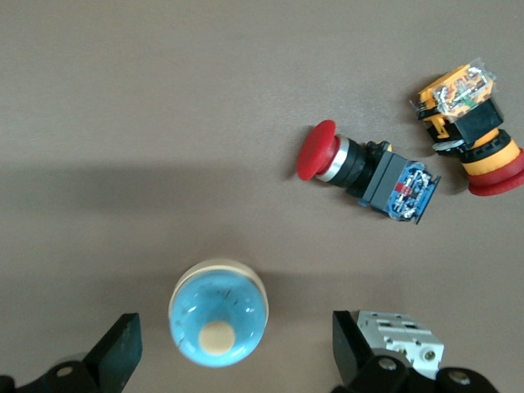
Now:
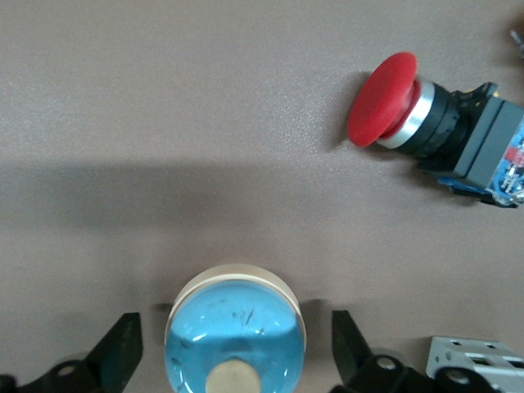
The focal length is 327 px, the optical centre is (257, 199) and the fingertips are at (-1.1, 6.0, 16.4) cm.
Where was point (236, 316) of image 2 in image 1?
[219, 293]
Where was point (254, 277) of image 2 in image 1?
[232, 268]
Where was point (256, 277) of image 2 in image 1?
[233, 268]
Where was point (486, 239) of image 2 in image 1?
[395, 242]
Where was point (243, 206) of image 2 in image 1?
[224, 218]
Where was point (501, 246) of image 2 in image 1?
[406, 247]
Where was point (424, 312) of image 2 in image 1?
[353, 293]
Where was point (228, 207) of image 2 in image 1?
[214, 218]
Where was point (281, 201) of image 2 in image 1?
[252, 215]
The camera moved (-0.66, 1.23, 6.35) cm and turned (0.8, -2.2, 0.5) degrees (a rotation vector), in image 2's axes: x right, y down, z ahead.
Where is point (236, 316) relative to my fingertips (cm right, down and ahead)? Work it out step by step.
In image 1: (219, 293)
Lens distortion: small
Without the rotation = (219, 293) rotated by (-0.8, 2.2, -0.5) degrees = (232, 298)
Shift in y = 298 - 316 = -18 px
Pixels from centre = 298 - 199 = 99 px
Depth = (focal length × move down - pixels from centre × move ahead) / shift = (327 × 1.23 - 99 × 6.35) / (-18) = (402.21 - 628.65) / (-18) = -226.44 / (-18) = 12.6 cm
Right of the camera = (x - centre x) × depth / focal length = (236 - 257) × 12.6 / 327 = -0.8 cm
Down from the camera = (y - centre y) × depth / focal length = (316 - 199) × 12.6 / 327 = 4.5 cm
From the fingertips = (right, down, depth) - fingertips = (-0.8, 4.5, 12.6) - (-1.1, 6.0, 16.4) = (0.3, -1.5, -3.8) cm
Would closing now pinch that exact spot? no
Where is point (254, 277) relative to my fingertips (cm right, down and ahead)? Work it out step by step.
In image 1: (232, 268)
Lens distortion: small
Without the rotation = (232, 268) rotated by (-0.8, 2.2, -0.5) degrees = (245, 273)
Shift in x = 245 - 254 = -9 px, too small to triangulate
Estimated depth ≈ 14.4 cm
Right of the camera = (x - centre x) × depth / focal length = (254 - 257) × 14.4 / 327 = -0.1 cm
Down from the camera = (y - centre y) × depth / focal length = (277 - 199) × 14.4 / 327 = 3.4 cm
From the fingertips = (right, down, depth) - fingertips = (-0.1, 3.4, 14.4) - (-1.1, 6.0, 16.4) = (1.0, -2.6, -2.0) cm
Would closing now pinch that exact spot? no
